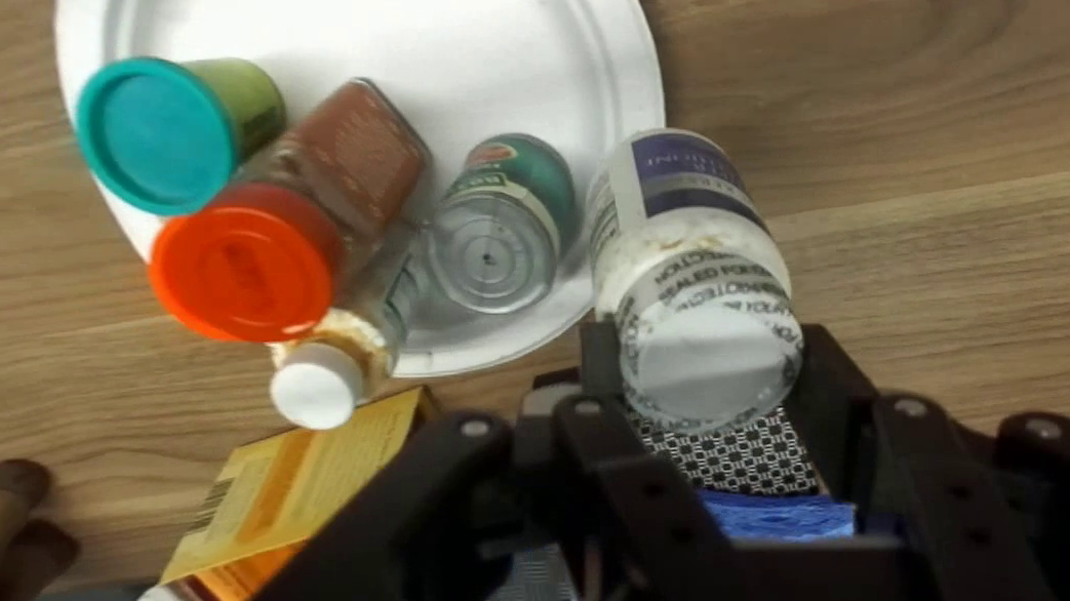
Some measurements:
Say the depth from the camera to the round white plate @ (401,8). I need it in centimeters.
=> 27.1 cm
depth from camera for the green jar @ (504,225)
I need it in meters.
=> 0.242 m
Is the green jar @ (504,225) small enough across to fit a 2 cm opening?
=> nope
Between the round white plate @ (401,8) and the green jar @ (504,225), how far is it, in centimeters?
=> 9.4 cm
